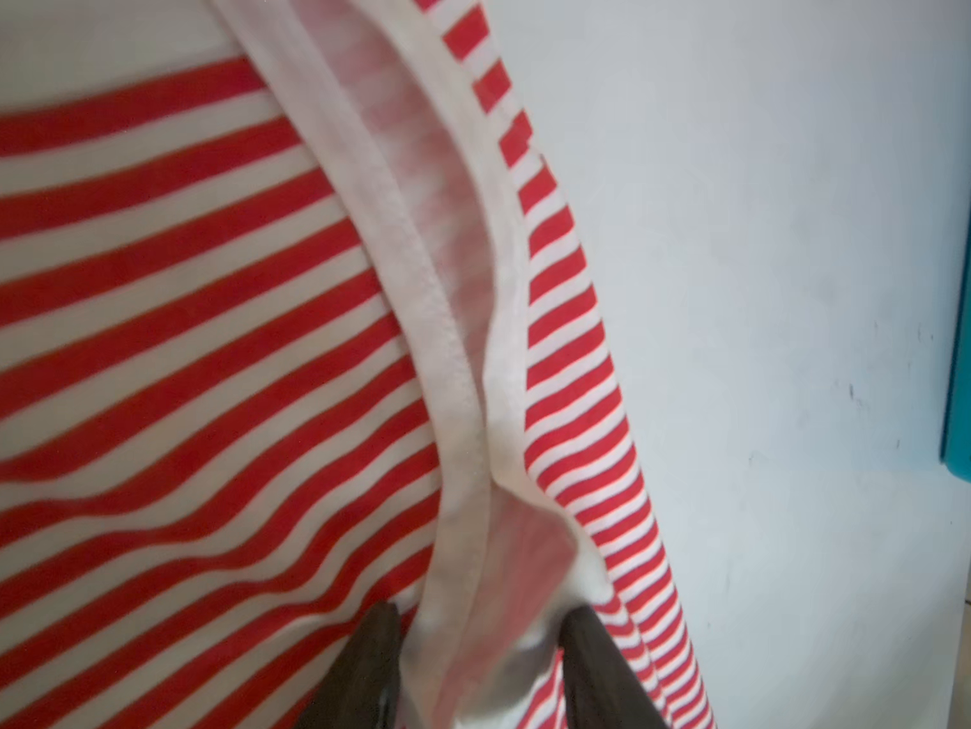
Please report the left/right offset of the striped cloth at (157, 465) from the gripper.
Roughly 5.2 cm to the left.
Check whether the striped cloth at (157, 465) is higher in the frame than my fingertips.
Yes.
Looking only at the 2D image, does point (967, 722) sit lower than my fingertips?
Yes.
